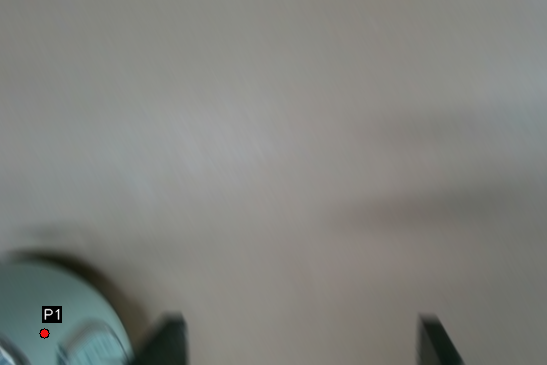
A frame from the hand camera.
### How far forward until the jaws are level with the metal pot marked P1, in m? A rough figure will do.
~0.18 metres

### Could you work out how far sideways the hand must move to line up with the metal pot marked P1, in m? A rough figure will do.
Left: 0.24 metres

